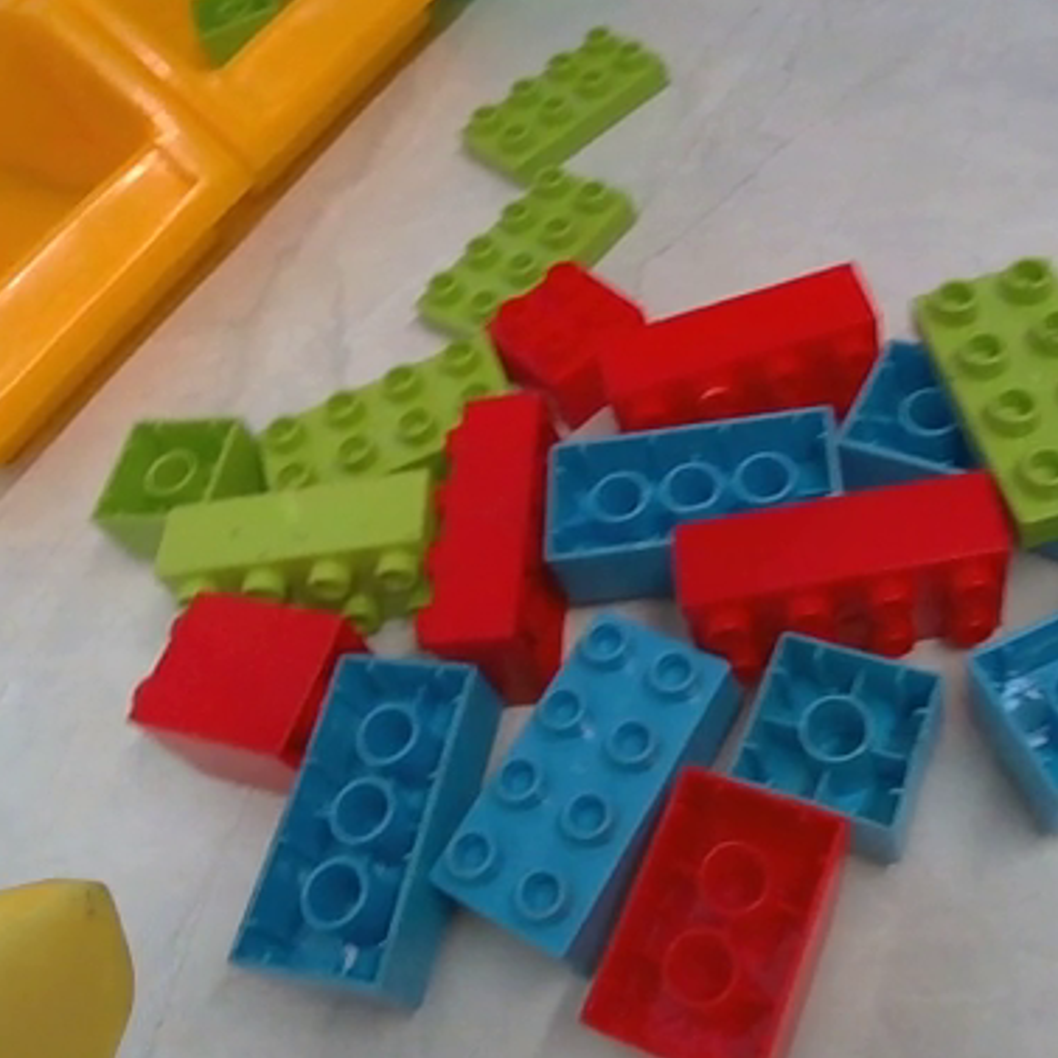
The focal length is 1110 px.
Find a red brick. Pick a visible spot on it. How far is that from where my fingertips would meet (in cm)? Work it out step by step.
Where the fingertips would meet: pixel (675, 939), depth ~ 9.3 cm
Red brick: pixel (717, 927), depth ~ 18.8 cm
Ahead = object depth - fingertip depth = 18.8 - 9.3 = 9.5 cm
Right of the fingertips ~ 0.8 cm
Down from the fingertips ~ 3.4 cm
Total distance = sqrt(ahead**2 + right**2 + down**2) = sqrt(9.5**2 + 0.8**2 + 3.4**2) = 10.1 cm
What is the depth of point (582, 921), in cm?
19.5
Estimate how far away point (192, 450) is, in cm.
27.9
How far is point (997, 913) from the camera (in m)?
0.20
